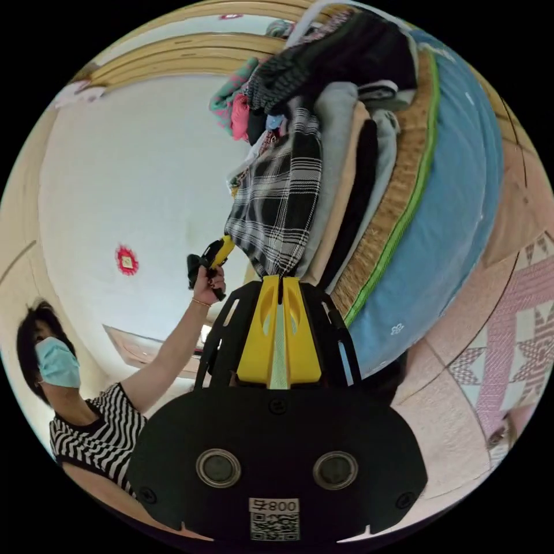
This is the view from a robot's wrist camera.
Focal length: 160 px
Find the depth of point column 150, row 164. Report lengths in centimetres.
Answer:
Estimated at 61.8 centimetres.
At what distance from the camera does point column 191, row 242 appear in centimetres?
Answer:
Approximately 96.5 centimetres.
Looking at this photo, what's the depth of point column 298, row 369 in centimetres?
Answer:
Estimated at 6.2 centimetres.
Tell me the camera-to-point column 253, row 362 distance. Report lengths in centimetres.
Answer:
I'd say 6.4 centimetres.
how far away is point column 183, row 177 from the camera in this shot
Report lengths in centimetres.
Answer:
Its depth is about 71.7 centimetres.
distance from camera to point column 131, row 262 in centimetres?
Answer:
Somewhere near 94.9 centimetres.
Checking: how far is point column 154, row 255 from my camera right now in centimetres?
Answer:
The camera is 96.2 centimetres from point column 154, row 255.
